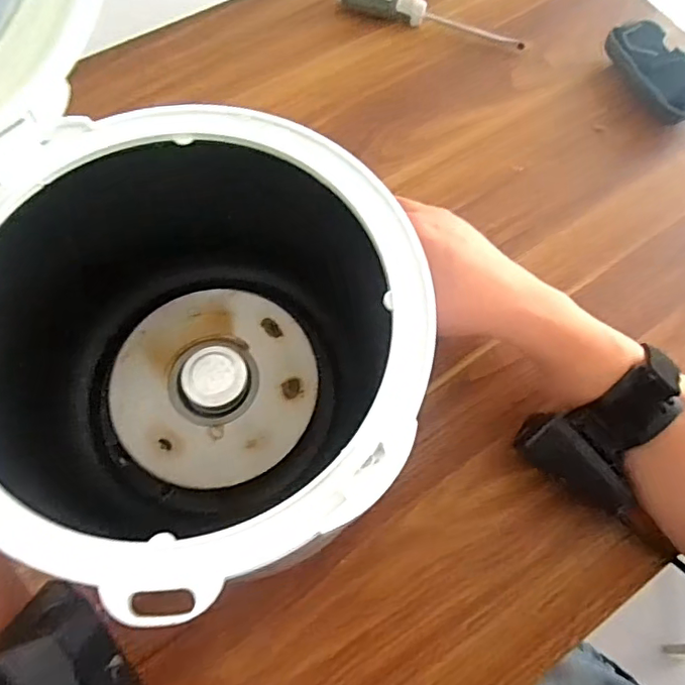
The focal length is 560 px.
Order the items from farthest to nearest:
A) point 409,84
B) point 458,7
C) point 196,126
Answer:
point 458,7
point 409,84
point 196,126

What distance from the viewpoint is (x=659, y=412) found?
0.33 meters

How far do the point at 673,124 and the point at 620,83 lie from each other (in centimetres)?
6.4

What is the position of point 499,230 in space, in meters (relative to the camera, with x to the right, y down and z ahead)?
(0.127, -0.091, 0.455)

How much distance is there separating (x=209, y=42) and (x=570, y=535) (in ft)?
1.64

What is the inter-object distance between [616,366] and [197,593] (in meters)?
0.26

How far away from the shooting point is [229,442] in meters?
0.30

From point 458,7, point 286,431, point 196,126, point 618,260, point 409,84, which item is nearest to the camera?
point 196,126

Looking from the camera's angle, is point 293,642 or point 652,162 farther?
point 652,162

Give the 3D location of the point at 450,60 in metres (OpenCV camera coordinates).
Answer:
(0.101, -0.265, 0.523)

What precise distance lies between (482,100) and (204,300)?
334 mm

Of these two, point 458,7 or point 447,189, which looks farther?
point 458,7

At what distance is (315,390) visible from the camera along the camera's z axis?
1.032ft

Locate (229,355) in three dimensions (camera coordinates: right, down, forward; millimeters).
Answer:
(-63, 7, 312)

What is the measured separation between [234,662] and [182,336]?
18.9 centimetres

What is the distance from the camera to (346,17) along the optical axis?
0.53 meters

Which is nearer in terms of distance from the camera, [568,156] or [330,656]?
[330,656]

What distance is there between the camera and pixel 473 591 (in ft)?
1.15

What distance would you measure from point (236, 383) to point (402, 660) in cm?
19.2

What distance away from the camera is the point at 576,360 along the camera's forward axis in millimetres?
327

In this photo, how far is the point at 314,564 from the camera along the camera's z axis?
0.34 metres

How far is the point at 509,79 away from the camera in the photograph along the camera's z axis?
1.701 ft

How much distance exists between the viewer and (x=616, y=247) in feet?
1.50
